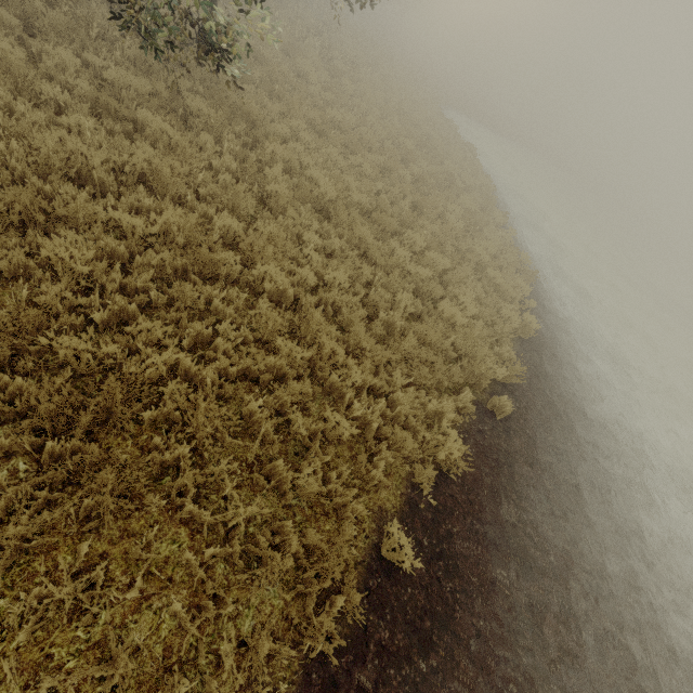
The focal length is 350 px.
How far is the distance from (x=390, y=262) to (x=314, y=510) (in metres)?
5.63

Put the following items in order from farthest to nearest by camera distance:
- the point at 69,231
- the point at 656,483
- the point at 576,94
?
the point at 576,94, the point at 656,483, the point at 69,231

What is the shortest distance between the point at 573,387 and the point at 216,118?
11.5 metres

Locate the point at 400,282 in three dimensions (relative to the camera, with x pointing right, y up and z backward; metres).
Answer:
(1.19, 1.44, -7.72)

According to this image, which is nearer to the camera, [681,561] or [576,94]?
[681,561]

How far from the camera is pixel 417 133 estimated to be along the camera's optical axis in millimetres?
17141

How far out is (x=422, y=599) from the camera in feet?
13.9

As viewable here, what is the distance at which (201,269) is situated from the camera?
5.23 metres

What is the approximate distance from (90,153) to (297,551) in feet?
19.8

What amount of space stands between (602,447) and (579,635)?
5.14 m

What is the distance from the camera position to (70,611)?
9.05 feet

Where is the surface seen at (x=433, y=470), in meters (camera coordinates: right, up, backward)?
(1.39, -1.98, -5.52)

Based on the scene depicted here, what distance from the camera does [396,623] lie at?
12.9 ft

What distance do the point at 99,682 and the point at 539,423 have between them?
832 centimetres

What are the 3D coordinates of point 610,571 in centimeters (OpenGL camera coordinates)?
(479, -408, -629)

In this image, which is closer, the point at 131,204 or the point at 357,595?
the point at 357,595

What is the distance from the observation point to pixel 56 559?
289cm

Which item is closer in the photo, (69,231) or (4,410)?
(4,410)

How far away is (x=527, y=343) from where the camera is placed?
33.5ft

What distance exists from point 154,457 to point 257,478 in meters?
1.07

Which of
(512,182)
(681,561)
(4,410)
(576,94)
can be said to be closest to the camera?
(4,410)
